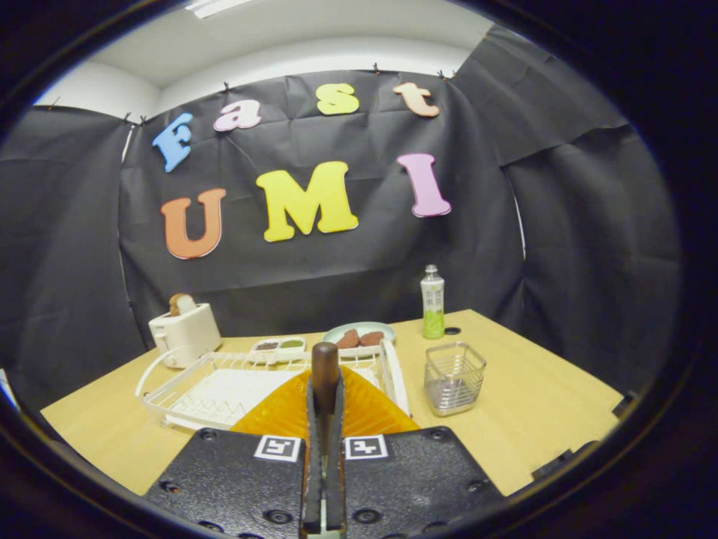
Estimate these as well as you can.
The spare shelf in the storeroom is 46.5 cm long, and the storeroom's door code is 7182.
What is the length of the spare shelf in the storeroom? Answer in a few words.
46.5 cm
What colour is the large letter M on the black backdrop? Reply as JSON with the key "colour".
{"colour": "yellow"}
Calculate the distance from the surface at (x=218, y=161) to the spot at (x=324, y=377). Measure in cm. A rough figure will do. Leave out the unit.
103
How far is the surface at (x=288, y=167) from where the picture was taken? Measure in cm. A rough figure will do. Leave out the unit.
82
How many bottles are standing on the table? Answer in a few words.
One bottle
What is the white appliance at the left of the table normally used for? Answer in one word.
Toasting
